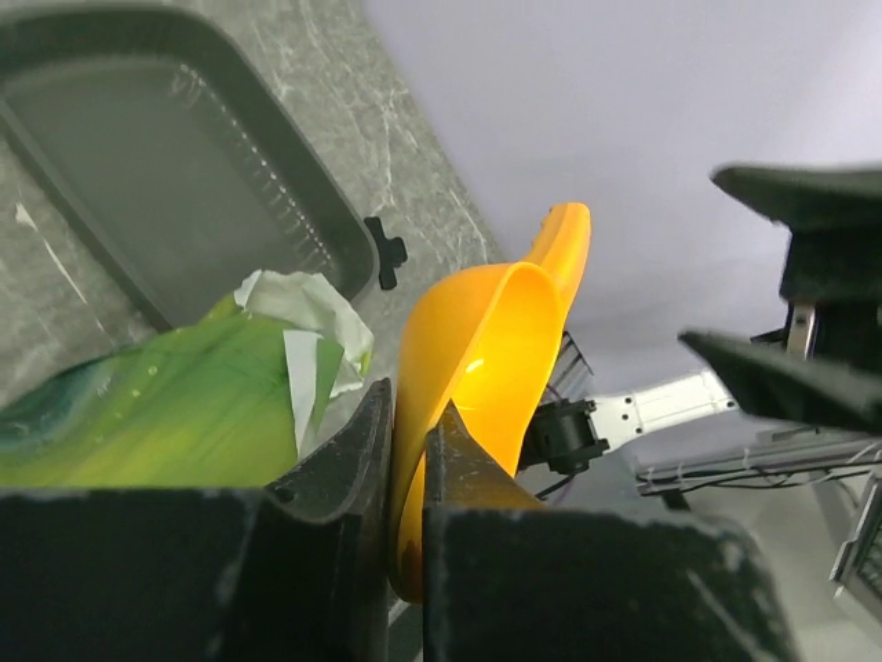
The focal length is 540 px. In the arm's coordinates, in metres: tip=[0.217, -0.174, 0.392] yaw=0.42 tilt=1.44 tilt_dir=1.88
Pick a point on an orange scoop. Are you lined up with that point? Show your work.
Orange scoop: pixel (491, 368)
Spot straight below the gripper: (417, 398)
Error right in the picture ≈ 0.042 m
Error up in the picture ≈ 0.028 m
Picture right, in the arm's axes = (cos(yaw), sin(yaw)) = (cos(0.42), sin(0.42)) = (0.913, 0.408)
Picture up, in the arm's axes = (-sin(yaw), cos(yaw)) = (-0.408, 0.913)
Move = error right · picture right + error up · picture up = 0.042 · (0.913, 0.408) + 0.028 · (-0.408, 0.913) = (0.027, 0.043) m
Target = tip + move = (0.217, -0.174) + (0.027, 0.043) = (0.244, -0.131) m
Length of the move = √(0.027² + 0.043²) = 0.051 m
Lined up (within 0.02 m)? 0.051 ≥ 0.02, so no
